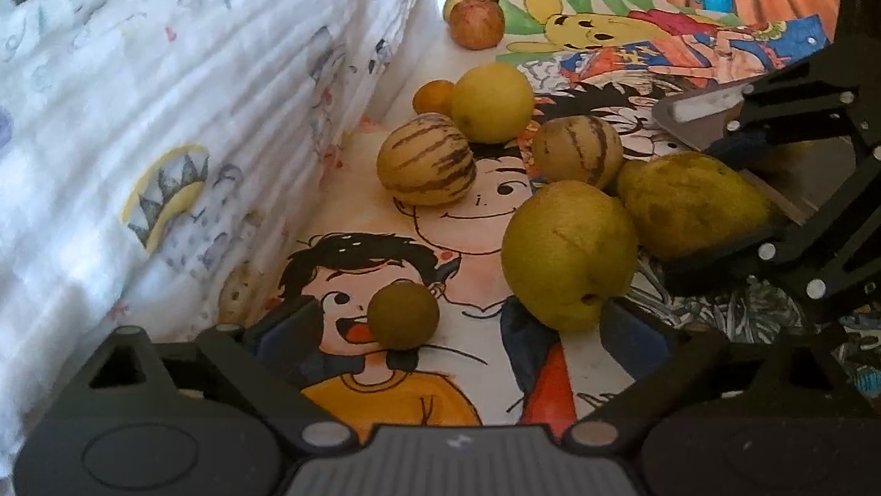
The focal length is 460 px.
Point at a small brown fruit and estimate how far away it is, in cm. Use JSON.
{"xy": [401, 316], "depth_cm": 16.7}
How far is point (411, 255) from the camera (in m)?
0.226
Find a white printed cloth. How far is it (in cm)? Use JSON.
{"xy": [179, 7], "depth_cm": 10.1}
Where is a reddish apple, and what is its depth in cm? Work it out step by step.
Pixel: (474, 23)
Opposite edges: (448, 25), (504, 25)
Span in the image = 504 - 448 = 56 px
Actual span ~ 6.5 cm
Depth = focal length * actual span / span in the image = 460 * 6.5 / 56 = 53.4 cm
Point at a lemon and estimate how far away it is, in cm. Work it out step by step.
Pixel: (493, 101)
Opposite edges: (482, 65), (502, 142)
Span in the image = sqrt((502 - 482)**2 + (142 - 65)**2) = 80 px
Actual span ~ 5.4 cm
Depth = focal length * actual span / span in the image = 460 * 5.4 / 80 = 31.1 cm
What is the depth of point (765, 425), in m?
0.051
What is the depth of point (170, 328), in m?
0.098
